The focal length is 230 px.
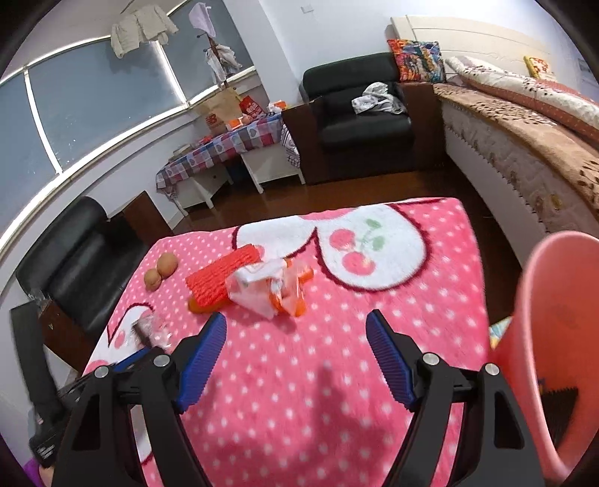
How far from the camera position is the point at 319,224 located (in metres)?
0.27

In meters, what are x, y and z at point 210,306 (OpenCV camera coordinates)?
(-0.097, 0.058, 0.237)

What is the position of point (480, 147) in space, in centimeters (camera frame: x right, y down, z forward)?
(71.4, -42.0, 61.6)

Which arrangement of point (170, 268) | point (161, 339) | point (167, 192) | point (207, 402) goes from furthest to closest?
point (167, 192), point (170, 268), point (161, 339), point (207, 402)

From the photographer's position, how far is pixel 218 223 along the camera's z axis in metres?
1.64

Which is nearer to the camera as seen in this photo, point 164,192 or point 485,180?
point 485,180

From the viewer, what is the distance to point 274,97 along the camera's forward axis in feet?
5.33

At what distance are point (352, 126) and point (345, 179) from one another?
34.9 centimetres

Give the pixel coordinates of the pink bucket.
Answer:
[539, 300]

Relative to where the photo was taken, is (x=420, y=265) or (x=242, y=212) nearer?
(x=420, y=265)

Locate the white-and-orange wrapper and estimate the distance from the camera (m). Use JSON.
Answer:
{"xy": [270, 289], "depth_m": 0.199}

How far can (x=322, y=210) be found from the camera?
125.4 cm

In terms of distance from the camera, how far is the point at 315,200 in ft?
4.43

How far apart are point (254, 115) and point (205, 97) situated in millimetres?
687

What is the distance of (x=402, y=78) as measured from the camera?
110.0 centimetres

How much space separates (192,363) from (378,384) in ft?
0.40

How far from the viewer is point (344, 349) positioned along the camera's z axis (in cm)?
16.3

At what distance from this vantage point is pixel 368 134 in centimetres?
111.8

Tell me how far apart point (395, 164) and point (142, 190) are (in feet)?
6.38
